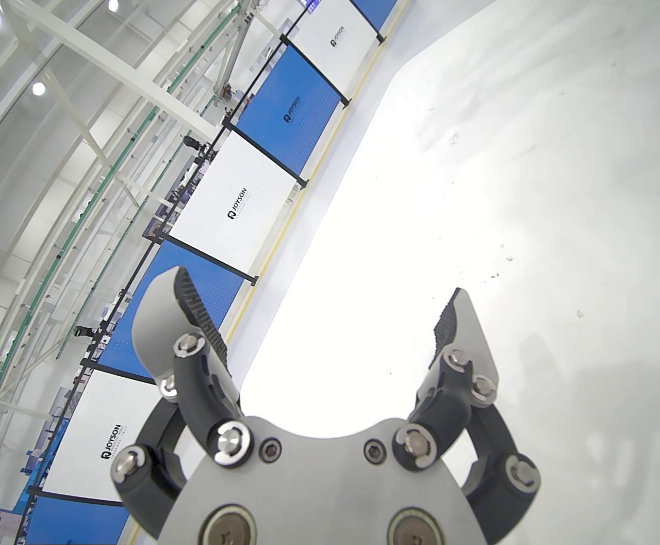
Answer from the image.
Prompt: Is the surface at (178, 158) in front of the white table at (489, 170), as seen from the camera?
Response: no

Prompt: I need to know: is the surface at (416, 329) nearer the camera than the surface at (397, 219) is?
Response: yes

Prompt: Next, the distance between the surface at (218, 236) and the white table at (489, 170). Give it in feet.
Response: 9 ft

Prompt: depth from camera for the surface at (218, 236)
Give it in feet.
Response: 9 ft

